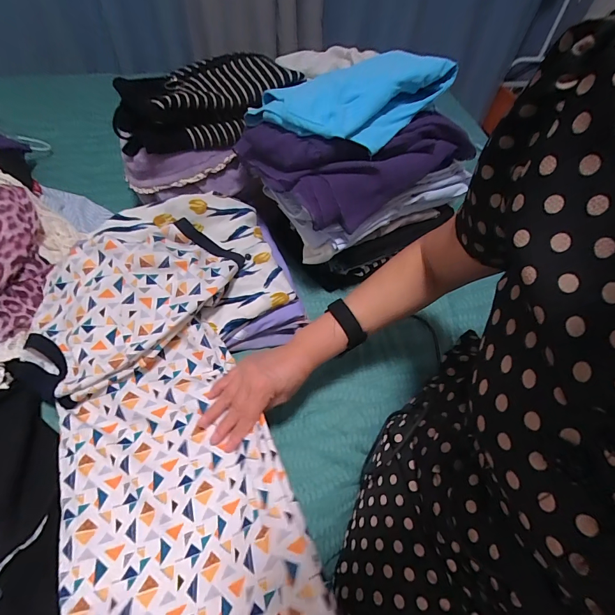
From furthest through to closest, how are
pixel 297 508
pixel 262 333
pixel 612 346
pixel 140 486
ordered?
pixel 262 333
pixel 140 486
pixel 297 508
pixel 612 346

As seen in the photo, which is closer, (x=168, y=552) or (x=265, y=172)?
(x=168, y=552)

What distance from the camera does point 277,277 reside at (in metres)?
0.550

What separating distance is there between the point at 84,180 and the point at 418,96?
0.723 meters

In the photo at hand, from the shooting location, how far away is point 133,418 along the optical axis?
0.450 metres

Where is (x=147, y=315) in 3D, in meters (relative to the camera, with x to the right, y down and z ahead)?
(-0.217, 0.011, 0.484)

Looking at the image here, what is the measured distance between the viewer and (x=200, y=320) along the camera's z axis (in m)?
0.514

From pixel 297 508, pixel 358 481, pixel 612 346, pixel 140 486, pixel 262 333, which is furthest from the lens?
pixel 262 333

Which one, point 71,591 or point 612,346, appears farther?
point 71,591

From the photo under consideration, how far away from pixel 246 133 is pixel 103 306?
324mm

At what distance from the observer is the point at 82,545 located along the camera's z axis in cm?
37.9

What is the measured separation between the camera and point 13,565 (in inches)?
14.79

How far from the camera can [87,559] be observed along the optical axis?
0.375 m

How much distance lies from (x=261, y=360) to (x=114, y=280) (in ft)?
0.783

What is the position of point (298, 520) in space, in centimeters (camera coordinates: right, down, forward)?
(-0.8, 20.4, 34.3)

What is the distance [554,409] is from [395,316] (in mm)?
248

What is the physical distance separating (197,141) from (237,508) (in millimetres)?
519

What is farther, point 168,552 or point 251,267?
point 251,267

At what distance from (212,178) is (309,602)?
1.868 ft

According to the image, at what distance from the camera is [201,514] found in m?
0.386

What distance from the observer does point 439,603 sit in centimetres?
34.7

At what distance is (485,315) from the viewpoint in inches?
24.58

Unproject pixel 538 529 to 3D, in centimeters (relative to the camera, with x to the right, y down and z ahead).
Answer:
(14.1, 13.6, 21.9)
